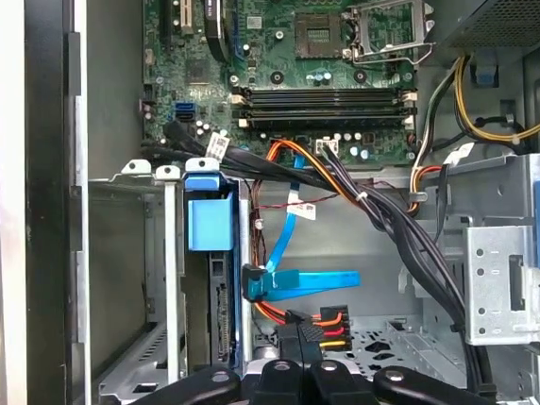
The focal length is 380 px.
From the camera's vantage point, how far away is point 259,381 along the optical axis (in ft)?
0.348

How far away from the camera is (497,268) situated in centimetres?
18.9

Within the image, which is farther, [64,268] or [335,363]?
[64,268]

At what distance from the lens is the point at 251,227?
27.3 cm

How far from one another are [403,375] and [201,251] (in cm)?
11.9

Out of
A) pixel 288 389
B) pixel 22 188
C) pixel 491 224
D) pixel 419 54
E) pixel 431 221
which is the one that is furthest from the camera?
pixel 22 188

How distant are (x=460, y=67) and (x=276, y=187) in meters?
0.192

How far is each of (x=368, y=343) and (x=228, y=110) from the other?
0.759 feet

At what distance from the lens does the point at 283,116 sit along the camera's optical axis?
31.7 cm

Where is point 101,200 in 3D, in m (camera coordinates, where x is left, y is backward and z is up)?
(0.115, -0.256, 0.001)

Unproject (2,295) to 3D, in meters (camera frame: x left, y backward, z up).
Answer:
(0.251, -0.351, -0.087)

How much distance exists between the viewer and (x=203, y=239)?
19.2 centimetres

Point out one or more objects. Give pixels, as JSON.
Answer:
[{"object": "blue cable", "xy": [305, 281]}]

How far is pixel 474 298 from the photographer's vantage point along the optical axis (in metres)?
0.189

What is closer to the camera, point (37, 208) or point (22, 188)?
point (37, 208)

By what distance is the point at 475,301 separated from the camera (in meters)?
0.189

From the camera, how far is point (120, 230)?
0.940 feet

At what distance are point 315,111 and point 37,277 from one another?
9.37 inches
